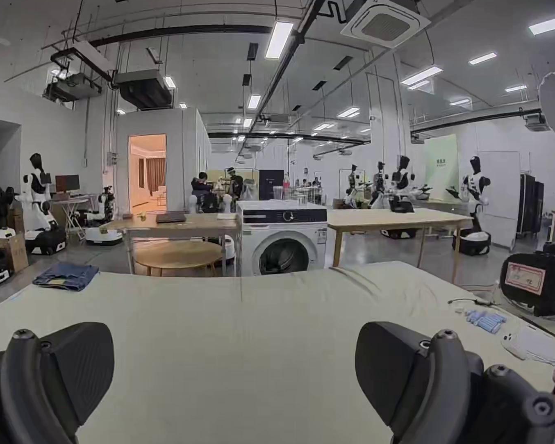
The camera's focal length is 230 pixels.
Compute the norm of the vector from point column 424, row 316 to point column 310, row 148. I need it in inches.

305.7 inches.

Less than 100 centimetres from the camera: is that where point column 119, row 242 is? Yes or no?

No.

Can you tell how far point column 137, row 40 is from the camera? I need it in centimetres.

417.2 centimetres.

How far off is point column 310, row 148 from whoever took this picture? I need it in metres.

7.894 metres.

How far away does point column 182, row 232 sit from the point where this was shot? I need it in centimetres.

144.0 centimetres.

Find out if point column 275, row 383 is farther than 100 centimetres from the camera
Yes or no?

No.

